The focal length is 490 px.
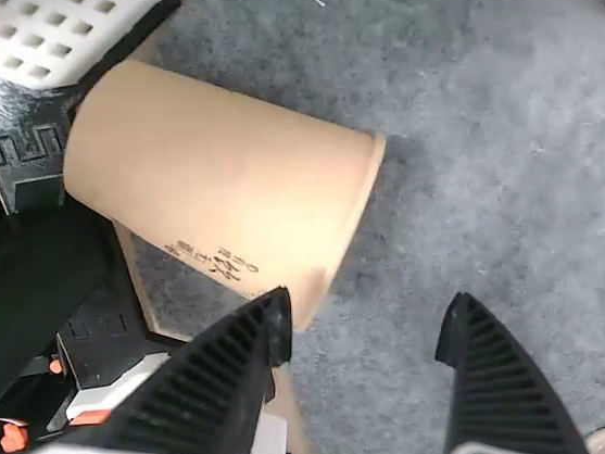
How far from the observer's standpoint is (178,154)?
0.159 metres

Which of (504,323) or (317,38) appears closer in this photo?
(317,38)

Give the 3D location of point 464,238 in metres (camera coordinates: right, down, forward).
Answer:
(0.069, 0.005, 0.207)

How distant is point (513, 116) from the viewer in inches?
7.46

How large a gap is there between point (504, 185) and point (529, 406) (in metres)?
0.128

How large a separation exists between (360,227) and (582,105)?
10.0 centimetres

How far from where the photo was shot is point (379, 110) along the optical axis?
0.625ft

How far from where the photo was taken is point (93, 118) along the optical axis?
6.72 inches

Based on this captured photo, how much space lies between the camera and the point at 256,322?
12.1 centimetres

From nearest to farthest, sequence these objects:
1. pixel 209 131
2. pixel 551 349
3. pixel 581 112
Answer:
pixel 209 131 → pixel 581 112 → pixel 551 349

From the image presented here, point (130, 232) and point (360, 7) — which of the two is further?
point (130, 232)

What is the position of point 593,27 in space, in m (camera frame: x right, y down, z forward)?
(0.109, -0.075, 0.178)

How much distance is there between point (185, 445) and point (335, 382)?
0.515 ft

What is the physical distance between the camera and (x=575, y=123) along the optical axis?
0.189 metres

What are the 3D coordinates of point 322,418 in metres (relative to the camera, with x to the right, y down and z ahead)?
(0.010, 0.093, 0.239)

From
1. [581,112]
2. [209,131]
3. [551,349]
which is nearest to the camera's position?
[209,131]

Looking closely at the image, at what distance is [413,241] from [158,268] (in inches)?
4.38

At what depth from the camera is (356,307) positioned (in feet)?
0.718

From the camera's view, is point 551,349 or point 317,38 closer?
point 317,38

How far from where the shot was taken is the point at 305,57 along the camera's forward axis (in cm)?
18.5

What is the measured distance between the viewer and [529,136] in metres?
0.192

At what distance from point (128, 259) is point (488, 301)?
0.159 metres

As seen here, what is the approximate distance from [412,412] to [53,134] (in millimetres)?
200
